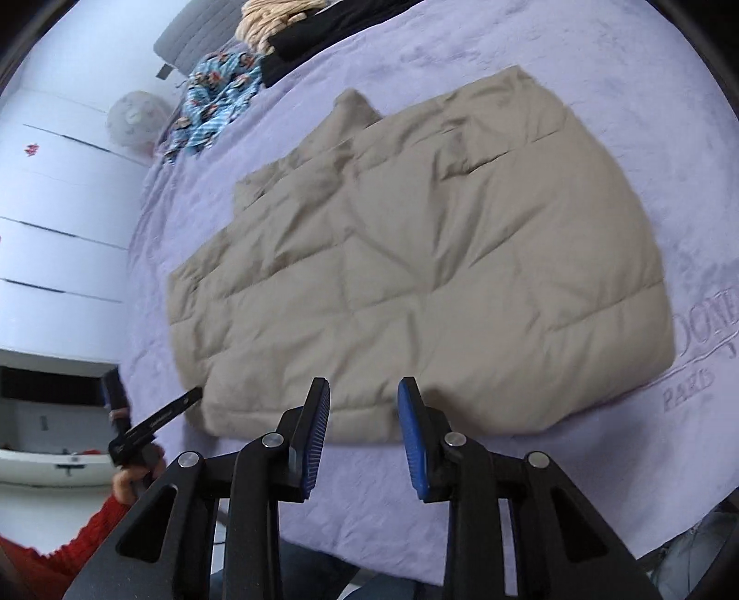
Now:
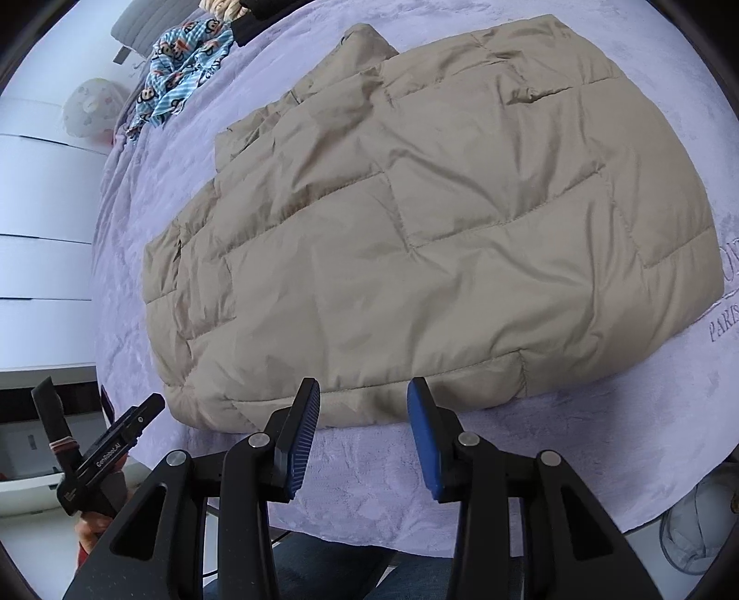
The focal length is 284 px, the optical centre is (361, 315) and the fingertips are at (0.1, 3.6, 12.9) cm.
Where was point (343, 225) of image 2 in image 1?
[306, 287]
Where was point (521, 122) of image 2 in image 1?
[451, 196]
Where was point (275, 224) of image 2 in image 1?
[264, 277]
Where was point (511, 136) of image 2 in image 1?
[436, 214]
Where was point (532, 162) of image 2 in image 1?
[448, 238]
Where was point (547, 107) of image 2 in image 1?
[478, 178]
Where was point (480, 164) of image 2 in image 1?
[410, 240]
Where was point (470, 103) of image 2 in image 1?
[413, 179]
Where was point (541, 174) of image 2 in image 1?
[456, 249]
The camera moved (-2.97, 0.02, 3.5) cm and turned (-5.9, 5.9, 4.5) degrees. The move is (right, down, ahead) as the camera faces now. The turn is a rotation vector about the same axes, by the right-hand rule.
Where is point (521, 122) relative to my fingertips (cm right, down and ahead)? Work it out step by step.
Same point in image 1: (451, 196)
Lens distortion: too large to triangulate
Estimated depth ≈ 12.0 cm
Right of the camera ≈ 9.6 cm
Down from the camera ≈ -11.5 cm
Offset = (right, down, depth) - fingertips = (9.6, -11.5, 12.0) - (0.1, 3.6, 12.9) = (9.5, -15.1, -0.9) cm
Would the fingertips close on that exact spot? no
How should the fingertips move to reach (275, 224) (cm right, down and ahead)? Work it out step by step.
Same point in image 1: (264, 277)
Lens distortion: too large to triangulate
Estimated depth ≈ 20.3 cm
Right of the camera ≈ -6.7 cm
Down from the camera ≈ -7.0 cm
Offset = (right, down, depth) - fingertips = (-6.7, -7.0, 20.3) - (0.1, 3.6, 12.9) = (-6.8, -10.6, 7.4) cm
Would the fingertips close on that exact spot? no
